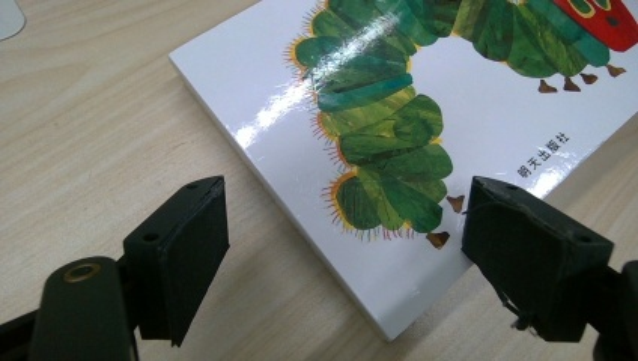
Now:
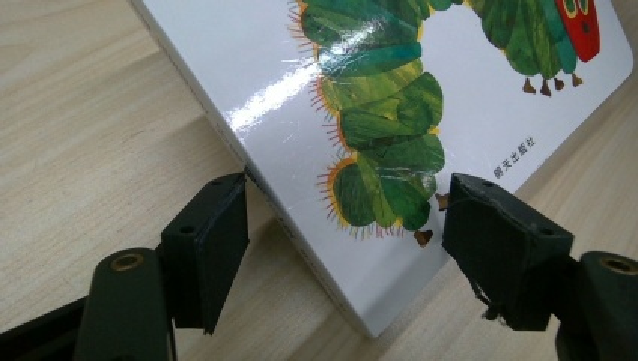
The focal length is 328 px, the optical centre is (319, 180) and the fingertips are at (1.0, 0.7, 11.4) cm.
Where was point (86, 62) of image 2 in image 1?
[134, 78]
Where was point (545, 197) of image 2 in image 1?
[598, 198]
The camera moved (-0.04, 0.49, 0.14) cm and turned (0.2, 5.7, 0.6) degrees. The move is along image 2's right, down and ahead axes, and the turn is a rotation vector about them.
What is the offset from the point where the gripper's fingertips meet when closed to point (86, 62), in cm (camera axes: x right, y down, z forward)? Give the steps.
In image 1: (134, 78)
Lens distortion: small
Corrected for the turn = (134, 78) rotated by (-0.2, -5.7, -0.6) degrees = (87, 75)
Shift in y = 75 - 62 = 13 px
Pixels from centre = 75 - 180 = -105 px
Depth = (focal length * move down - pixels from centre * move ahead) / shift = (328 * 0.49 - (-105) * 0.14) / 13 = (160.72 - (-14.7)) / 13 = 175.42 / 13 = 13.5 cm
Right of the camera = (x - centre x) * depth / focal length = (86 - 319) * 13.5 / 328 = -9.6 cm
Down from the camera = (y - centre y) * depth / focal length = (62 - 180) * 13.5 / 328 = -4.9 cm
Offset = (right, down, depth) - fingertips = (-9.6, -4.9, 13.5) - (1.0, 0.7, 11.4) = (-10.6, -5.6, 2.1) cm
Would the fingertips close on that exact spot? no
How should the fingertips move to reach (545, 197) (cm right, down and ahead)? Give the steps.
In image 1: (598, 198)
Lens distortion: too large to triangulate
Depth: about 14.4 cm
Right of the camera: about 10.1 cm
Down from the camera: about 0.8 cm
Offset = (right, down, depth) - fingertips = (10.1, 0.8, 14.4) - (1.0, 0.7, 11.4) = (9.1, 0.1, 3.0) cm
Would the fingertips close on that exact spot? no
